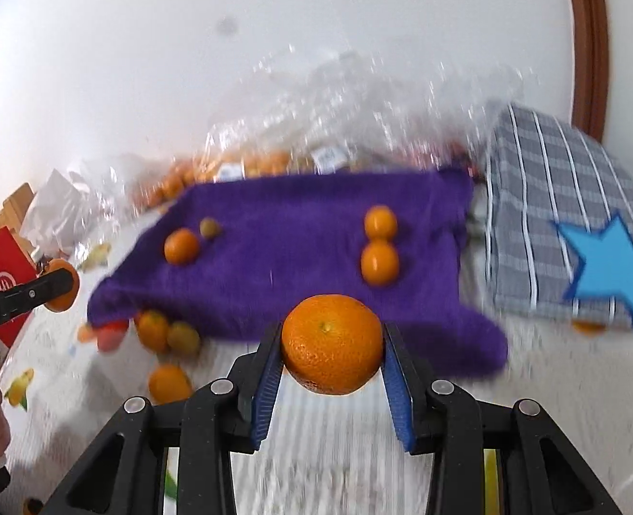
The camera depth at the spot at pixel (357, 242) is 28 cm.
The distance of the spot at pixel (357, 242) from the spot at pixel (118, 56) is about 60 cm.
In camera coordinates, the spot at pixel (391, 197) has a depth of 32 cm.
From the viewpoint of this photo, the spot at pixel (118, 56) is 39 cm away.
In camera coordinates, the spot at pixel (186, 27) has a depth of 37 cm.
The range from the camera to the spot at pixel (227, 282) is 27 cm.
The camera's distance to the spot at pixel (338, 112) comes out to 39 cm.
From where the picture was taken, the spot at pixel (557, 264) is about 19 cm away.
